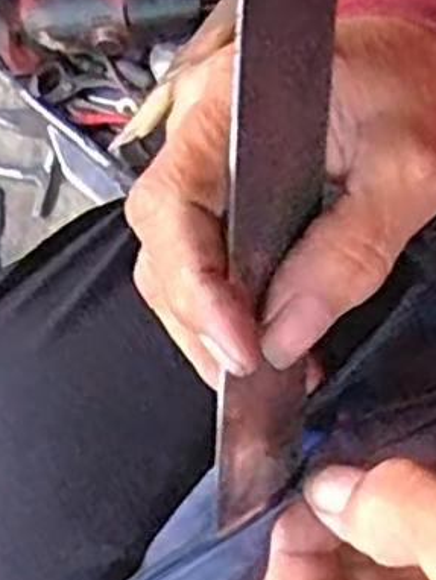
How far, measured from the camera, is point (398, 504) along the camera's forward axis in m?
0.236

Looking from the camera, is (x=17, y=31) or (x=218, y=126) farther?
(x=17, y=31)

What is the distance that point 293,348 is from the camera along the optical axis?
0.250 metres

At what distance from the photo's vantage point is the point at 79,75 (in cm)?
87.4

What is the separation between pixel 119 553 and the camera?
1.011ft

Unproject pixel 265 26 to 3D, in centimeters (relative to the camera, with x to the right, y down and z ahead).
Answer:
(1.1, -6.3, 23.1)

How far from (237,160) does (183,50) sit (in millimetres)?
606

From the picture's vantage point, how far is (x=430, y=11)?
0.285m

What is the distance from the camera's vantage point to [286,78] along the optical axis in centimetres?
23.9

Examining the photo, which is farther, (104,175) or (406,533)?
(104,175)

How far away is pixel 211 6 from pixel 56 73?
0.157 m

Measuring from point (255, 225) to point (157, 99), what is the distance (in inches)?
22.95

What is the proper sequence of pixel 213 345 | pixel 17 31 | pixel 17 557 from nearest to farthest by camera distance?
pixel 213 345
pixel 17 557
pixel 17 31

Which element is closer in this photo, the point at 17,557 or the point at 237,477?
the point at 237,477

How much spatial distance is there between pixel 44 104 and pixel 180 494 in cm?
62.3

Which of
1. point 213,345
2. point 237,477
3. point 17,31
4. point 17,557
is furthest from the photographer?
point 17,31

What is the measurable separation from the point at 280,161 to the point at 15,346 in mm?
120

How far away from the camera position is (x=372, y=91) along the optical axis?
0.834 feet

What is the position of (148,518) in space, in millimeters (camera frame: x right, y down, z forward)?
(-22, 73, 308)

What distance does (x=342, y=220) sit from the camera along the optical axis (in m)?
0.246

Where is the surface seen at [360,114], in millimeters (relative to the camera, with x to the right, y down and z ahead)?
(37, -46, 253)

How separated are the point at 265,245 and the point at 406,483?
0.070 meters

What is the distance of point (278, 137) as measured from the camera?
9.53 inches
